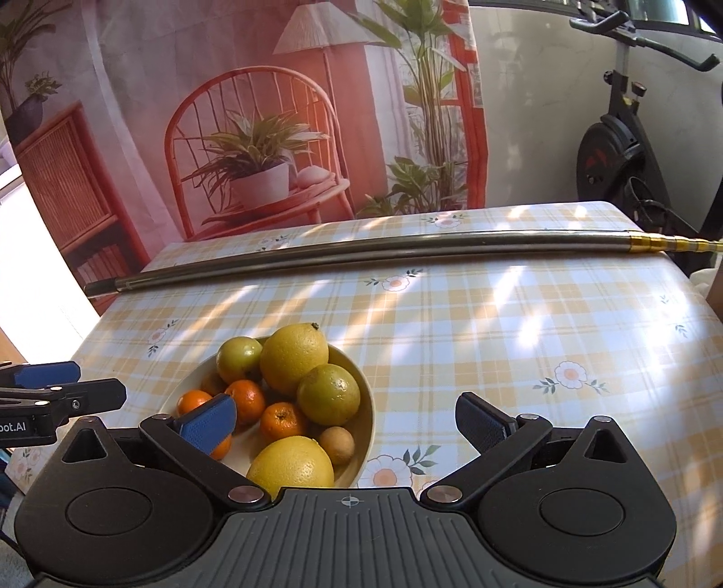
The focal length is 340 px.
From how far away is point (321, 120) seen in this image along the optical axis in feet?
2.275

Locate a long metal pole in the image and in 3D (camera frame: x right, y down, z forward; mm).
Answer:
[371, 253], at (31, -78, 416)

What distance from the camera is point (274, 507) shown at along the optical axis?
2.14 inches

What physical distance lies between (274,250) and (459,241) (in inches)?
9.56

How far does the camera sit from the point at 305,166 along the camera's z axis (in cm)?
74.3

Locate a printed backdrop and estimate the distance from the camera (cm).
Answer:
(253, 158), 68.0 cm

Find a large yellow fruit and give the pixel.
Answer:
[292,466]

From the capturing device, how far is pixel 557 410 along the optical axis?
0.219 m

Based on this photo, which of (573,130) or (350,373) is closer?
(350,373)

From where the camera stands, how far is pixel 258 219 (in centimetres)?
76.4

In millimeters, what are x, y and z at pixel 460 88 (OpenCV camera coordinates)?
(326, -651, 767)

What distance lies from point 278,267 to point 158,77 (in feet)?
1.695

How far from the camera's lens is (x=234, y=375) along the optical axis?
10.88 inches

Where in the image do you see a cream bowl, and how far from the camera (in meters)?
[368, 410], 0.236 meters

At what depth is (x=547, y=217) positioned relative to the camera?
43.8cm

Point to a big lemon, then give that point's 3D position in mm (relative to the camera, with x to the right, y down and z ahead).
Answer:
[294, 360], at (-40, 34, 257)

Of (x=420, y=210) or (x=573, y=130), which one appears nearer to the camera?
(x=420, y=210)

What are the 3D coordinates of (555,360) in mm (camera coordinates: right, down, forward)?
(183, 38, 254)

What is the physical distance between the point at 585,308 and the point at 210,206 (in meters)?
0.740

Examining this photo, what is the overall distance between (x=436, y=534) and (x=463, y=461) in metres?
0.192

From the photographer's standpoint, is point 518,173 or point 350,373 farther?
point 518,173

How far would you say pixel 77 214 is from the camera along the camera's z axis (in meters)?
0.544
